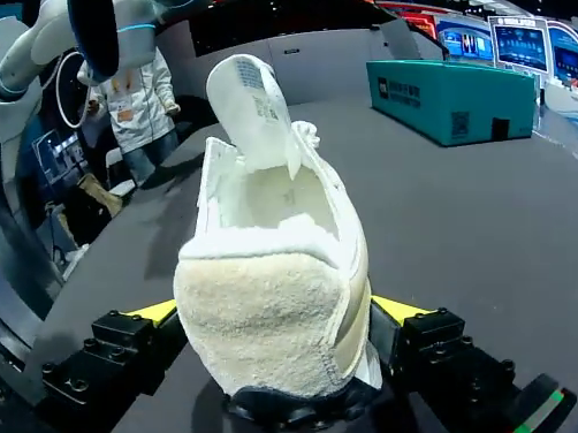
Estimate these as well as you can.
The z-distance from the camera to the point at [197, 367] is 5.6 inches.
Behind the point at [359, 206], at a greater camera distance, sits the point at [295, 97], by 82.6 inches.
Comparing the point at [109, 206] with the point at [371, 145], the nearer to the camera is the point at [371, 145].
